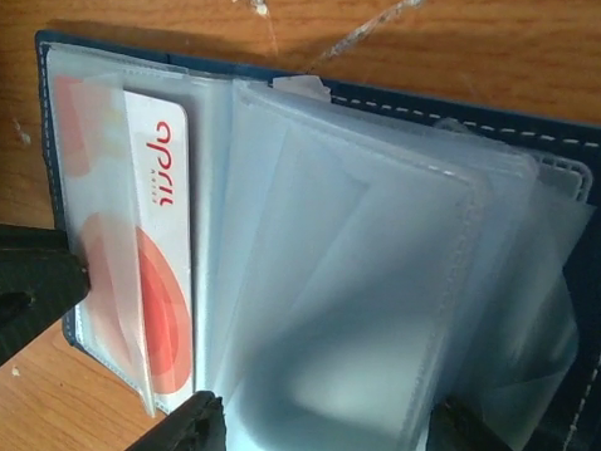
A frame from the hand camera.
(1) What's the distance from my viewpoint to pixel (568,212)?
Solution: 7.3 centimeters.
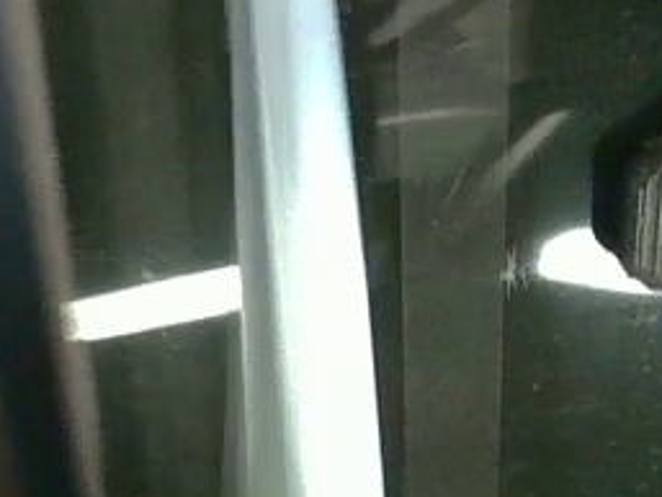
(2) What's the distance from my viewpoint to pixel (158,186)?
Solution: 7.9 centimeters.
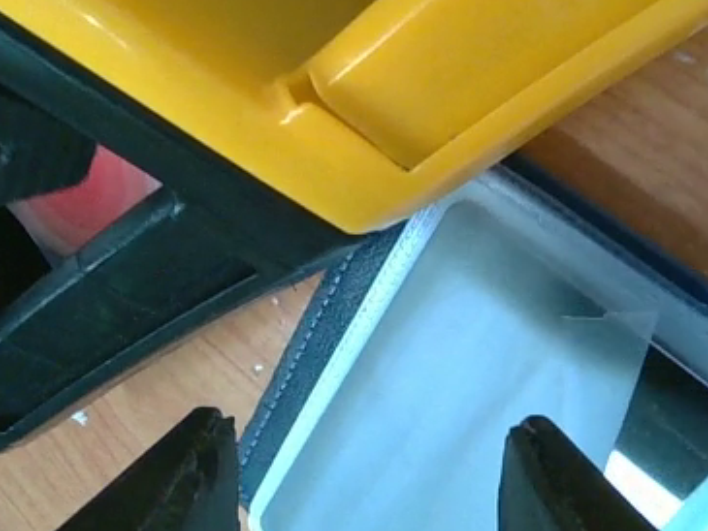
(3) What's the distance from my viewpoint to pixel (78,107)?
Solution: 9.4 centimeters.
